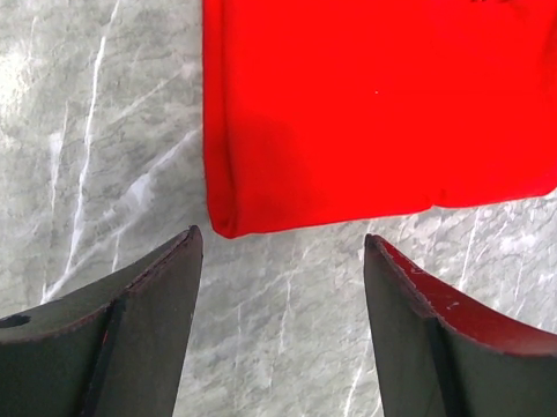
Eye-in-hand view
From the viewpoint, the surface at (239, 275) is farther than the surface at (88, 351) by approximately 19 centimeters.
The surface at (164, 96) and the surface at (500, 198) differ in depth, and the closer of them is the surface at (164, 96).
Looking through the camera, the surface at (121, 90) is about 22 centimeters away.
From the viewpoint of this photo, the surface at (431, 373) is 7 centimeters away.
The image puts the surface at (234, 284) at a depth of 26 centimeters.
